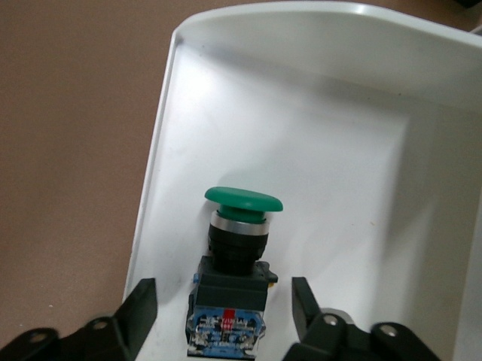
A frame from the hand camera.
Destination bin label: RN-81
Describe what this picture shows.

A push button with a green mushroom-shaped cap sits in a white tray on a brown surface, with two black gripper fingers at the bottom of the view.

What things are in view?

A green-capped push button, a white tray, a brown surface and two black gripper fingers.

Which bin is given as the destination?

The destination bin is RN-81.

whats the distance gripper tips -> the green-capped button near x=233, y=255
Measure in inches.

1.6

